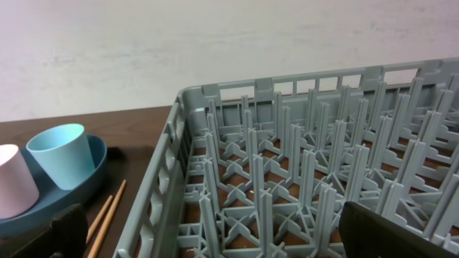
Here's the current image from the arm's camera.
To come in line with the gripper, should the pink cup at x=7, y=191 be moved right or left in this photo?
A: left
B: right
B: right
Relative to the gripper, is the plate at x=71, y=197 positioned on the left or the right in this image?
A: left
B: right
A: left
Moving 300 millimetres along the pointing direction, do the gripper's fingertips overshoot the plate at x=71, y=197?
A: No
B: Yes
B: Yes
